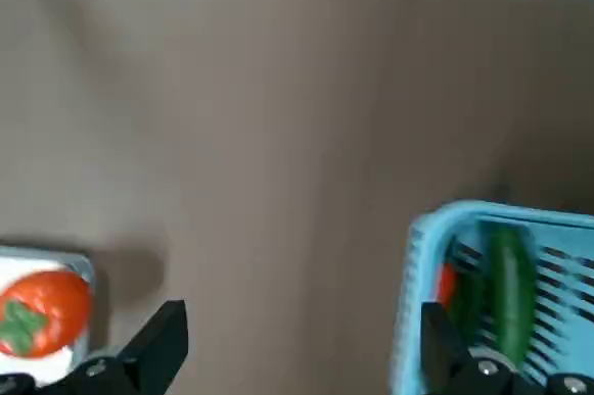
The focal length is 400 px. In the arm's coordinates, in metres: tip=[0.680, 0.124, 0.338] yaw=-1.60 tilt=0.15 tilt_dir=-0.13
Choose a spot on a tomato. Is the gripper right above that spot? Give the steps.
Tomato: pixel (46, 305)
Spot straight below the gripper: (318, 221)
Gap right in the picture ≈ -0.263 m
Gap up in the picture ≈ -0.070 m
Picture right, in the arm's axes = (cos(yaw), sin(yaw)) = (cos(-1.60), sin(-1.60)) = (-0.029, -1.000)
Picture up, in the arm's axes = (-sin(yaw), cos(yaw)) = (1.000, -0.029)
Move = gap right × picture right + gap up × picture up = -0.263 × (-0.029, -1.000) + (-0.070) × (1.000, -0.029) = (-0.062, 0.265) m
New position = tip + move = (0.680, 0.124) + (-0.062, 0.265) = (0.618, 0.389) m
Length of the move = √((-0.062)² + 0.265²) = 0.272 m
Lined up (within 0.02 m)? 0.272 ≥ 0.02, so no
